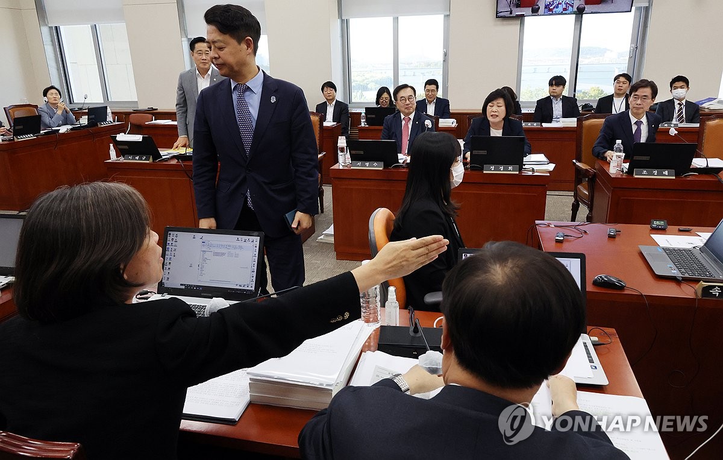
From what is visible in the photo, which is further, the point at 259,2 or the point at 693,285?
the point at 259,2

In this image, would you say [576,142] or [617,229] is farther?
[576,142]

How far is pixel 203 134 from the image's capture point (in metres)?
2.37

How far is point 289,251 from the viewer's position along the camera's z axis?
2461mm

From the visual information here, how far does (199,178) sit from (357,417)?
191 cm

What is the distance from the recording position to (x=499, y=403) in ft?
2.43

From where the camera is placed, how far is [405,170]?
3.75m

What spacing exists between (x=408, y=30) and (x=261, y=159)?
6.47m

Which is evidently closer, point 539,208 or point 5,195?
point 539,208

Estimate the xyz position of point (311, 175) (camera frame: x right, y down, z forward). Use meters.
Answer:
(-0.25, -0.28, 2.40)

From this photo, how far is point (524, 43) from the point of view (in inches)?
291

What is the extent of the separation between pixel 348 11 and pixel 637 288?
7256 millimetres

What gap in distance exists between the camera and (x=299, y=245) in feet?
8.22

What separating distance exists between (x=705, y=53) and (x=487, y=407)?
8.14 meters

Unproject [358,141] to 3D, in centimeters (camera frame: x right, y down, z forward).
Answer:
(-2, -70, 376)

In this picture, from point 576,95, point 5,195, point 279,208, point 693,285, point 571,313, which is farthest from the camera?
point 576,95

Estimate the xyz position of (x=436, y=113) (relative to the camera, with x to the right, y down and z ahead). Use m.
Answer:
(1.08, -1.68, 6.80)

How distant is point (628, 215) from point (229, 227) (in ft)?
9.21

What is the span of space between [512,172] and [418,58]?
5.08 m

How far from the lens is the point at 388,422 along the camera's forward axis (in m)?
0.74

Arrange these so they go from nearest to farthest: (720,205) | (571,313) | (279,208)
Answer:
(571,313), (279,208), (720,205)

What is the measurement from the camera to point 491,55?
7.32m

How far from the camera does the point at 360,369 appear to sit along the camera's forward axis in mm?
1310
